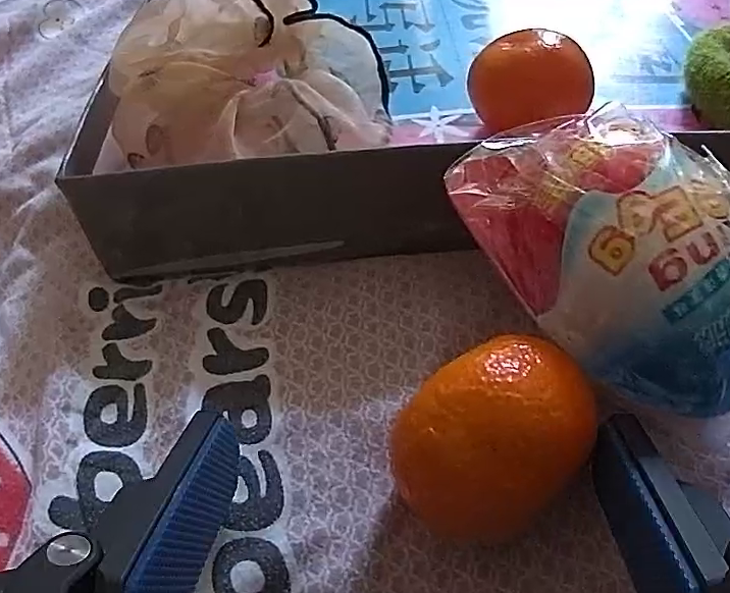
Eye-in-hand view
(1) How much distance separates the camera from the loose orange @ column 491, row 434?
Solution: About 10.2 centimetres.
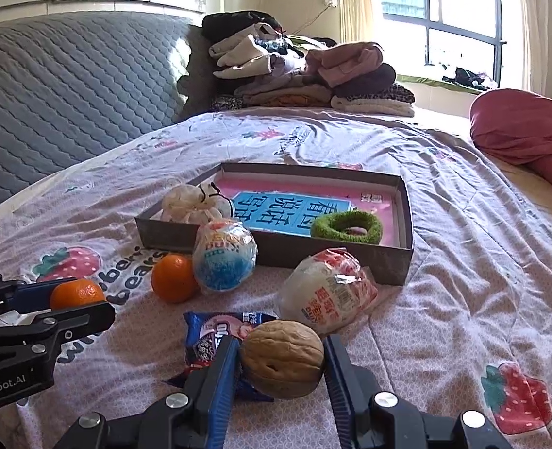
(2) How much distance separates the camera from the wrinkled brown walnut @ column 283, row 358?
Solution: About 9.9 centimetres.
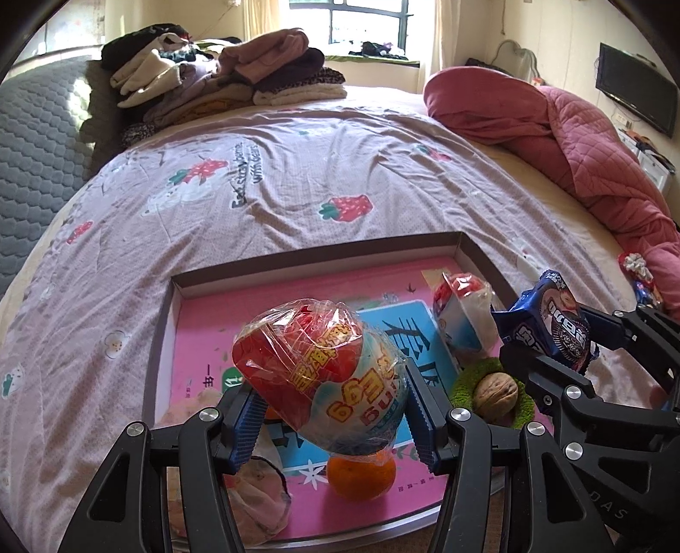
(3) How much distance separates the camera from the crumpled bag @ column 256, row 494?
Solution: About 10.3 centimetres.
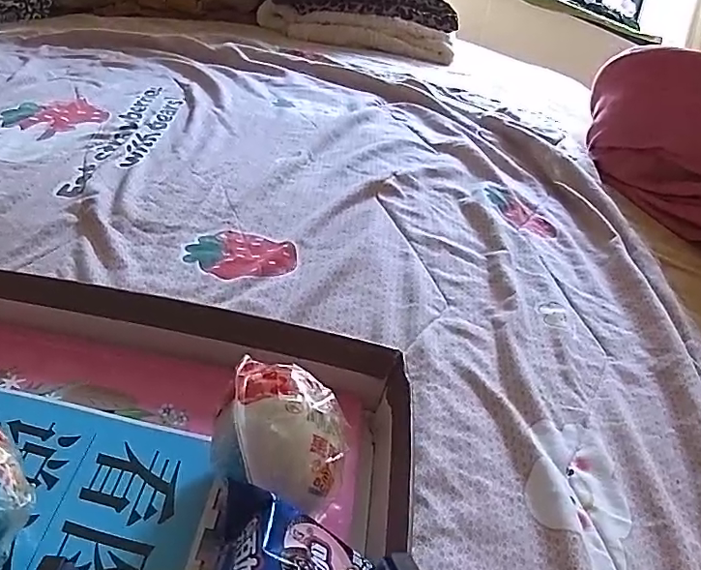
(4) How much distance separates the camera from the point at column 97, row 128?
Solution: About 50.6 centimetres.
